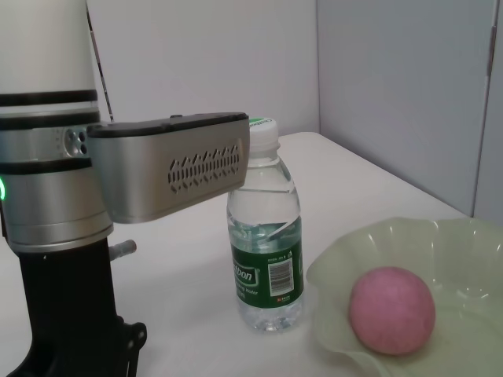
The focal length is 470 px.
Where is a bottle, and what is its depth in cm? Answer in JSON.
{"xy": [266, 243], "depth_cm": 37.3}
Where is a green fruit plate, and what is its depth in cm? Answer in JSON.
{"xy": [464, 250], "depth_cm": 43.4}
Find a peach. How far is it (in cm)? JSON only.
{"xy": [391, 311], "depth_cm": 35.2}
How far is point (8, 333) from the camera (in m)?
0.44
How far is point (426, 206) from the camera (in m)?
0.59
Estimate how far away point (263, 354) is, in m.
0.39
